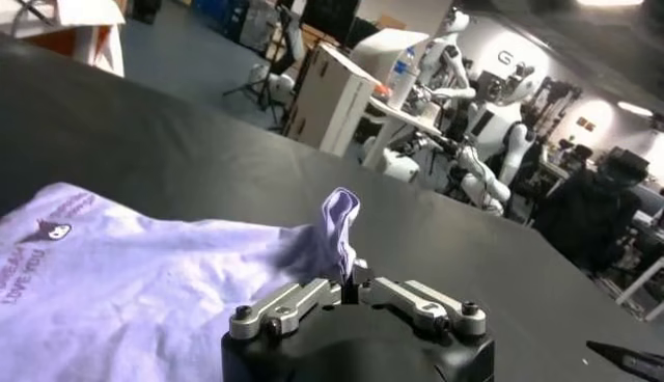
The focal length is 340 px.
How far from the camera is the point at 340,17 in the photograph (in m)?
2.001

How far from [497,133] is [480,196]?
38.2 centimetres

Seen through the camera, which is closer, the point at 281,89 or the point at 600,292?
the point at 600,292

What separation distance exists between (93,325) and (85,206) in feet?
0.330

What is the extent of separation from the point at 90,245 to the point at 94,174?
111 mm

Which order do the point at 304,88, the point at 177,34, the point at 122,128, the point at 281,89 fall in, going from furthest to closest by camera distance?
the point at 177,34
the point at 281,89
the point at 304,88
the point at 122,128

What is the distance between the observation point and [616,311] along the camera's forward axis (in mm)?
626

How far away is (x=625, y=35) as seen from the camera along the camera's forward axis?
468.5 centimetres

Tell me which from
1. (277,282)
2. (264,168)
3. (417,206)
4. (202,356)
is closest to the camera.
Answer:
(202,356)

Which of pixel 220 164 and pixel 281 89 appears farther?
pixel 281 89

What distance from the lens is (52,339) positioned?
18.2 cm

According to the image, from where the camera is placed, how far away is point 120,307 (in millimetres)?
211

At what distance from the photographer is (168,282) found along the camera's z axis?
23.8 cm

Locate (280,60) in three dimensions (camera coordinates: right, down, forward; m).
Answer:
(-0.547, -1.376, 3.567)

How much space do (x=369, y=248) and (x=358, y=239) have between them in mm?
18

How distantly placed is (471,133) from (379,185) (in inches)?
66.13

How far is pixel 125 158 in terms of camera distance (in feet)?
1.179

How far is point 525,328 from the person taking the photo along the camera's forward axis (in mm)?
431

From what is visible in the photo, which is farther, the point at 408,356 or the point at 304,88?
the point at 304,88

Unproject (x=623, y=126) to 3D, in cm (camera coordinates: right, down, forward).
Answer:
(424.1, -96.3, 493.0)

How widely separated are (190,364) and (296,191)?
285 millimetres

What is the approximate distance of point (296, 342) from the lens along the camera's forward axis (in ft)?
0.488

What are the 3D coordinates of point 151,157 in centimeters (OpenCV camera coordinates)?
(-20.4, -3.9, 38.3)
